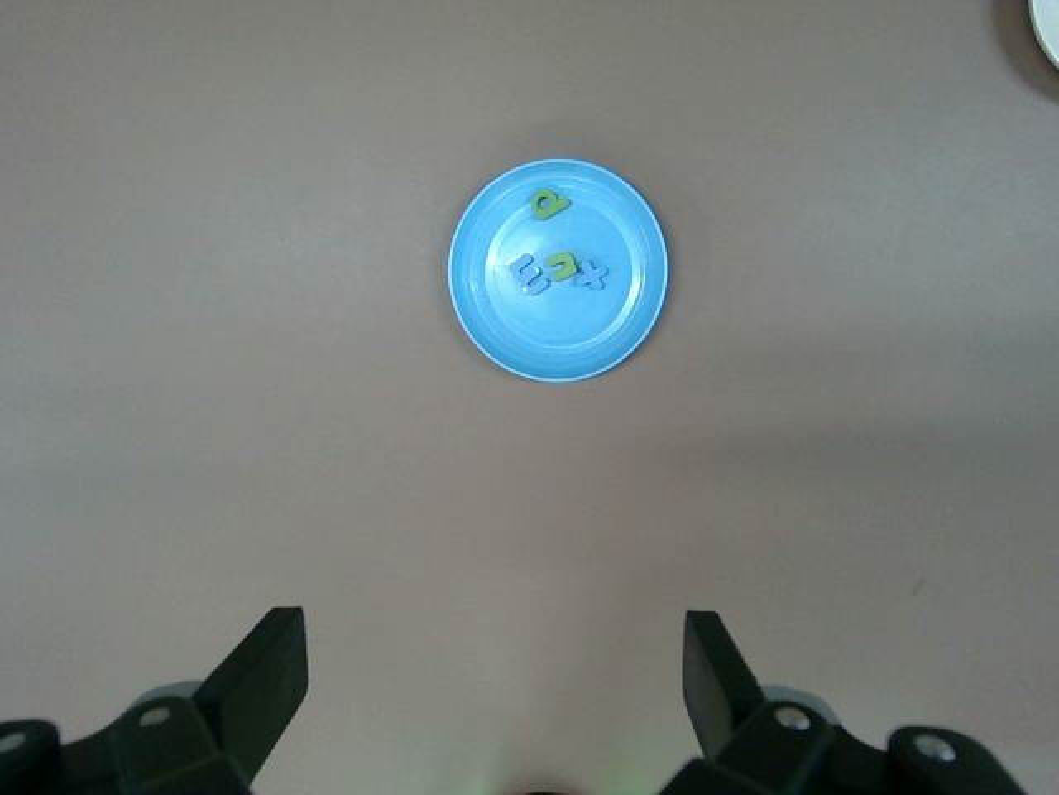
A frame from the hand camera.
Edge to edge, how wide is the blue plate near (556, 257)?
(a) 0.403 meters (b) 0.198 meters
b

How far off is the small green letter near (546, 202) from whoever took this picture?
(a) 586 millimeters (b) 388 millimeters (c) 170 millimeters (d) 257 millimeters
a

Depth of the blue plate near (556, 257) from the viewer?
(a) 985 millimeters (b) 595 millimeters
b

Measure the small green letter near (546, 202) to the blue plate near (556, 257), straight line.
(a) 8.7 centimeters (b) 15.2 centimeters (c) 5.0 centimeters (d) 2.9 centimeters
c

